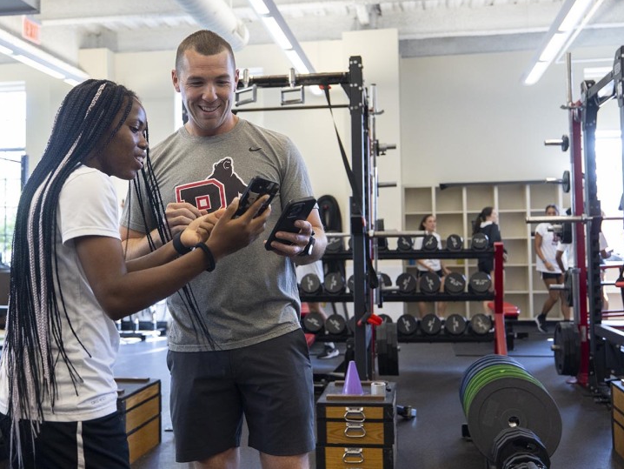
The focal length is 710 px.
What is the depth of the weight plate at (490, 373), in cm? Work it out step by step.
Edge pixels: (460, 399), (523, 367)
Actual size ≈ 37.8 cm
Size in the image = √((523 - 460)² + (399 - 367)²) = 71 px
Distance from the camera = focal length · actual size / size in the image = 710 · 37.8 / 71 = 378.0 cm
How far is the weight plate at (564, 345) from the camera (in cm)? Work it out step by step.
Edge pixels: (566, 321), (565, 375)
Actual size ≈ 39.5 cm
Size in the image = √((566 - 565)² + (375 - 321)²) = 54 px
Distance from the camera = focal length · actual size / size in the image = 710 · 39.5 / 54 = 519.4 cm
